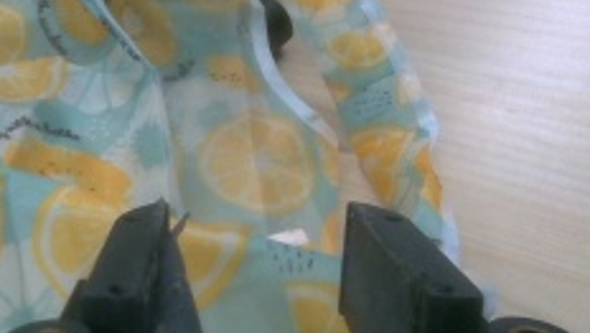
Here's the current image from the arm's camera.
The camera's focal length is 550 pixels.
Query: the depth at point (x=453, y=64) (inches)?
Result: 11.7 in
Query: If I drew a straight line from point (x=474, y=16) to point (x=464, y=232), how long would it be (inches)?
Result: 6.0 in
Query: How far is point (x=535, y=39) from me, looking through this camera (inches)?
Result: 11.9 in
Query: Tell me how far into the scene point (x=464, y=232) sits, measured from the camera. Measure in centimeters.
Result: 22.0 cm
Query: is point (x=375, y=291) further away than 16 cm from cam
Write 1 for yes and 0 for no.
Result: 0
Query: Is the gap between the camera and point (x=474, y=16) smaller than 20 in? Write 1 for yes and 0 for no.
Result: 1
